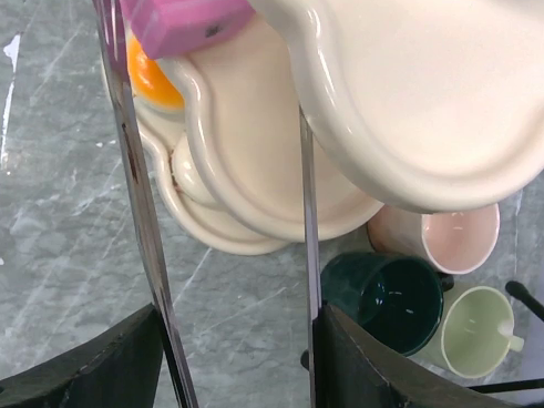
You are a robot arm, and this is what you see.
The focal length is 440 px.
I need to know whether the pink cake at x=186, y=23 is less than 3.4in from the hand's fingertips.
No.

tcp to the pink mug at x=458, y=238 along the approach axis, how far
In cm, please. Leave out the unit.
19.5

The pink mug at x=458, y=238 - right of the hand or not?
Yes.

